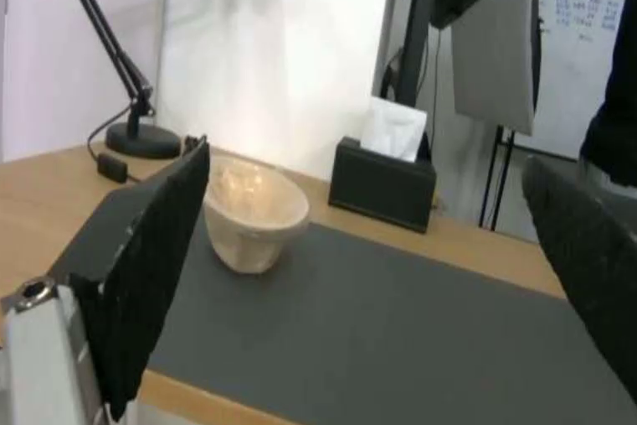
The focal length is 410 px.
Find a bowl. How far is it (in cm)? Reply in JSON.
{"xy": [254, 208], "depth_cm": 58.5}
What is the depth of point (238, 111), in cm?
97.1
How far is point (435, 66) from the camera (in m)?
2.968
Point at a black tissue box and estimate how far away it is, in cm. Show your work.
Position in the image: (388, 189)
Endpoints: (333, 169), (432, 199)
Size in the image = √((432 − 333)² + (199 − 169)²) = 103 px
True size ≈ 19.0 cm
Depth = focal length × true size / size in the image = 410 × 19.0 / 103 = 75.6 cm
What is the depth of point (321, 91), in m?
0.940
